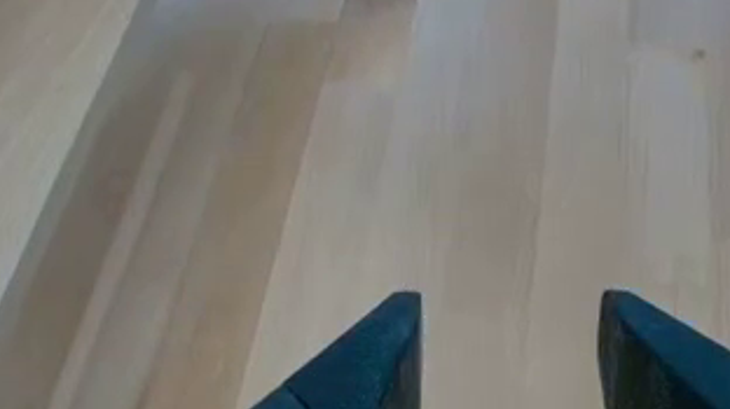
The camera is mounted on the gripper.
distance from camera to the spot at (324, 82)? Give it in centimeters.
~48cm

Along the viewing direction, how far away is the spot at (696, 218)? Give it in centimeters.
~41cm

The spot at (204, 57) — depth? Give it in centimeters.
~50cm

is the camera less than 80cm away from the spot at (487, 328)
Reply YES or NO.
YES

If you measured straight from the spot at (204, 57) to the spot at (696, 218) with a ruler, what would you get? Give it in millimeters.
~321mm

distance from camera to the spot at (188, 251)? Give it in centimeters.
~43cm

